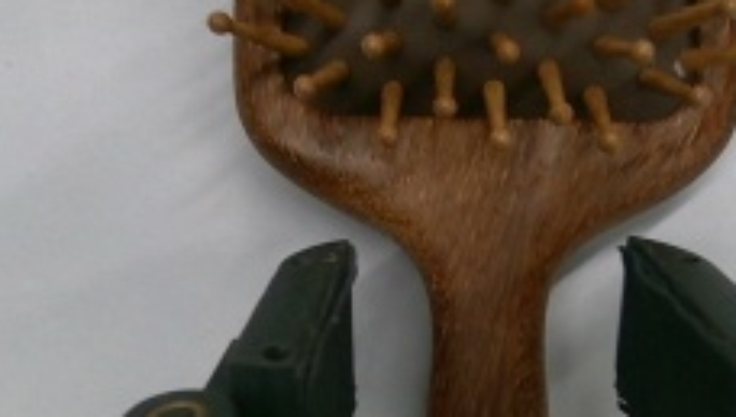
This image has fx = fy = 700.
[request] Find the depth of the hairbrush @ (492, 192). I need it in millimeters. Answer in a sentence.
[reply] The depth of the hairbrush @ (492, 192) is 94 mm.
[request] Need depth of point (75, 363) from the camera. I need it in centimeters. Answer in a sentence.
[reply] The distance from the camera to point (75, 363) is 12.0 cm.
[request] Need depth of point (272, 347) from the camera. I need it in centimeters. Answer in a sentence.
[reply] Point (272, 347) sits 7.2 cm from the camera.
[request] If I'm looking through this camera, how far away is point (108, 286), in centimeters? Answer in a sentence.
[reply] Point (108, 286) has a depth from the camera of 12.3 cm.
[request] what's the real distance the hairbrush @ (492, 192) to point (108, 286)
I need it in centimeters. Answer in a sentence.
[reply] The actual distance between the hairbrush @ (492, 192) and point (108, 286) is close to 6.9 cm.
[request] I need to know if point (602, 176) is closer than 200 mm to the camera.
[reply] Yes
